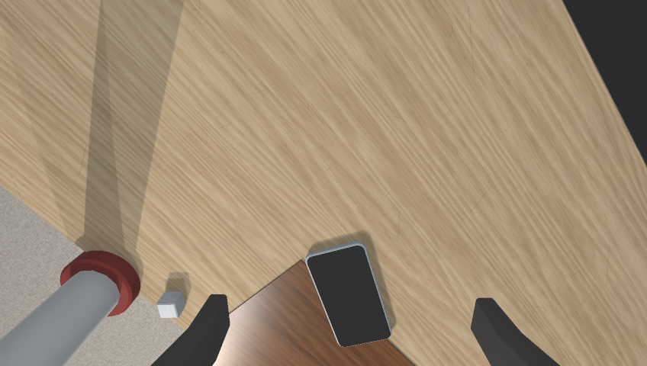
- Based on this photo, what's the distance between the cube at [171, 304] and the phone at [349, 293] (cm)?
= 22.5
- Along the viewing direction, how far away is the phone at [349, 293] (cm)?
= 41.2
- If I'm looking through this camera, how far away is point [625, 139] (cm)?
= 33.7
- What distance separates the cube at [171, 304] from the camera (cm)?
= 41.1
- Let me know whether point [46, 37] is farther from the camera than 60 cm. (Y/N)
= N
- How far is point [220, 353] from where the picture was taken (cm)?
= 47.0
